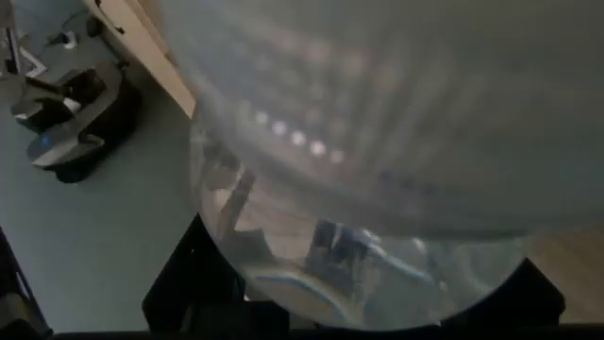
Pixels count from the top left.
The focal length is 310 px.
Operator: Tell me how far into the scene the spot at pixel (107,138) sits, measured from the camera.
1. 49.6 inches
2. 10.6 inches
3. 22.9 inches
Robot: 1
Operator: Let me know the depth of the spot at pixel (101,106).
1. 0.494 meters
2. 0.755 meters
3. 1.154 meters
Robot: 3
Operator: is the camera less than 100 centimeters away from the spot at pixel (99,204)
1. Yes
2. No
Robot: 2
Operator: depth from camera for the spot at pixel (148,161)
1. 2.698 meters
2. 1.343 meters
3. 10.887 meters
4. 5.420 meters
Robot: 2
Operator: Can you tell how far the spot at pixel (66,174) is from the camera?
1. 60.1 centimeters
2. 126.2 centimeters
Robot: 2
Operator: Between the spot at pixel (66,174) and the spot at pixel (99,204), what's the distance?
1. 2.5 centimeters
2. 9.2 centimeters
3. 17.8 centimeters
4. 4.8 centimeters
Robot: 3
